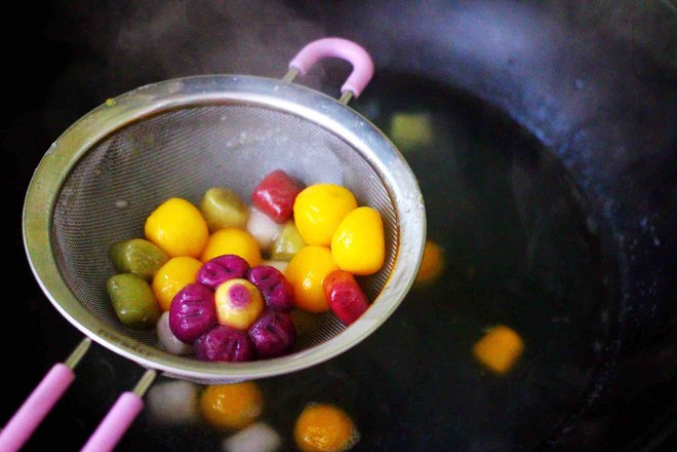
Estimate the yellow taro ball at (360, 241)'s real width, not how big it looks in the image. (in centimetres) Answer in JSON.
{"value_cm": 2.0}
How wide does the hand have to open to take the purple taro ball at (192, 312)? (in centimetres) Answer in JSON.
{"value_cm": 1.7}
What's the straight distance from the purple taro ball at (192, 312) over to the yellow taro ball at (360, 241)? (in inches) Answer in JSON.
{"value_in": 2.6}
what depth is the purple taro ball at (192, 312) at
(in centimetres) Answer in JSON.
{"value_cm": 30.4}
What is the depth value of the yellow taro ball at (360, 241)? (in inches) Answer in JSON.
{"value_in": 12.6}
